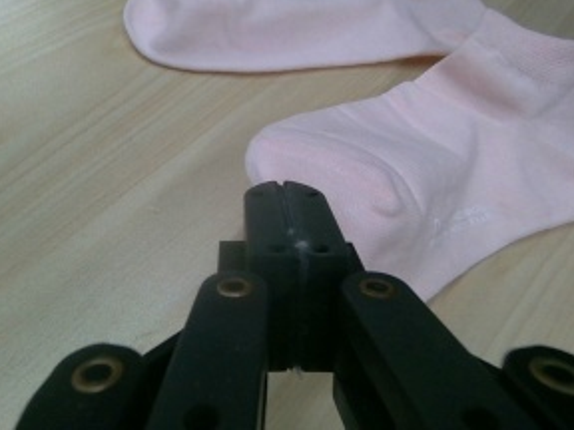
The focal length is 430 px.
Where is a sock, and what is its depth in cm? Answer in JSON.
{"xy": [487, 156], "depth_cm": 18.1}
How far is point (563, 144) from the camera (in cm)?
18.7
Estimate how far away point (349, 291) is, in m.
0.071
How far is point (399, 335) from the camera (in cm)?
6.0
